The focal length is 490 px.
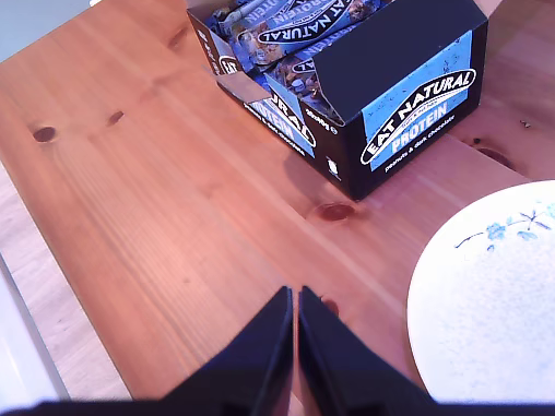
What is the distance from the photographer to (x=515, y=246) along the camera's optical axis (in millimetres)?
330

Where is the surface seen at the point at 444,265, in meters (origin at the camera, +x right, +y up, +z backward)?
(0.109, -0.038, -0.324)

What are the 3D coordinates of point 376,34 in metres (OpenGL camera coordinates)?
(0.067, 0.117, -0.330)

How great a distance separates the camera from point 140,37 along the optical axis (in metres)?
0.637

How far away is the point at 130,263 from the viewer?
1.372 feet

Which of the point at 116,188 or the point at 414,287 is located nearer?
the point at 414,287

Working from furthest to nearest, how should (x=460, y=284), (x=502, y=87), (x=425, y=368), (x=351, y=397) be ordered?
1. (x=502, y=87)
2. (x=460, y=284)
3. (x=425, y=368)
4. (x=351, y=397)

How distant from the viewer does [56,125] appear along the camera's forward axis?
1.858ft

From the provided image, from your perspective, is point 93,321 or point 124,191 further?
point 124,191

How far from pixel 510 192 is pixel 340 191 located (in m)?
0.129

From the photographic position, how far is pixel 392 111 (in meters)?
0.343

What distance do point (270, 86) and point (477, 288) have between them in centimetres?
21.0

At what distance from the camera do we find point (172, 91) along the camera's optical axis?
1.800 feet

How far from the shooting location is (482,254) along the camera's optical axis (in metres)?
0.331

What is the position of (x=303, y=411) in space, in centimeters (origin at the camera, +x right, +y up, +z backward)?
(1.6, -12.7, -31.3)

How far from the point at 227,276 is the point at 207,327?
0.136ft

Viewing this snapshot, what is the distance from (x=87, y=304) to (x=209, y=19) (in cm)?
27.8

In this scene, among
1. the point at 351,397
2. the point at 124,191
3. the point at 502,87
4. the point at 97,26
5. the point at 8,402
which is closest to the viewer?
the point at 351,397

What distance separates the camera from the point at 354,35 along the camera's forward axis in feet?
1.076

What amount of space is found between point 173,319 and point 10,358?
129 millimetres

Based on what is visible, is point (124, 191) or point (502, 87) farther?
point (124, 191)

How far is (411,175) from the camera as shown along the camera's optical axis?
39.7cm

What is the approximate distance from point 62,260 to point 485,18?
39.3 cm
